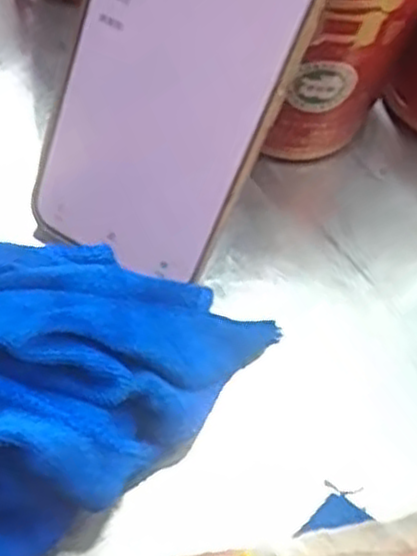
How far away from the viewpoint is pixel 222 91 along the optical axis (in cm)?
25.8

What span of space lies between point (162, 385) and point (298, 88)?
0.409 feet

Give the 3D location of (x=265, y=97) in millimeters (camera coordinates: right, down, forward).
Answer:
(18, -58, 252)

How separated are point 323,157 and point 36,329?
165mm

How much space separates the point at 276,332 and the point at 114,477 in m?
0.09

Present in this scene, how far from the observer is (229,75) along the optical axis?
254mm

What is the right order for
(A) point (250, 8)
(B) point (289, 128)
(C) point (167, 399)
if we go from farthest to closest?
(B) point (289, 128), (C) point (167, 399), (A) point (250, 8)

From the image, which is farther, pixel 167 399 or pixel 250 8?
pixel 167 399

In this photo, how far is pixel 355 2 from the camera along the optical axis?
0.861ft

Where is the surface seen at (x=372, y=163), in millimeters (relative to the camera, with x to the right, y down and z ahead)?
(72, -51, 353)

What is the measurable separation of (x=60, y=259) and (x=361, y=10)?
134 mm

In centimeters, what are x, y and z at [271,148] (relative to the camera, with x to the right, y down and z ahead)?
(2.6, -5.4, 33.0)

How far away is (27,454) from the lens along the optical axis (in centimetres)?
22.8

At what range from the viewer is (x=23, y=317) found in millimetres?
245

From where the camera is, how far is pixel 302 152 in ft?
1.11

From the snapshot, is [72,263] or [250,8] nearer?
[250,8]

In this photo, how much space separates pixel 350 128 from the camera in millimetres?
341

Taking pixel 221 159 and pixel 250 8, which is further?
pixel 221 159

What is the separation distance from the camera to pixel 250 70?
25.0 centimetres

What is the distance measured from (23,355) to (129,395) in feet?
0.13

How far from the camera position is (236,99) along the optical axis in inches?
10.09

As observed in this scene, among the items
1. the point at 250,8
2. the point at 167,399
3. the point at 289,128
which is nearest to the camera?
the point at 250,8

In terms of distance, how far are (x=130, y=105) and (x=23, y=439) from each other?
12.1 cm
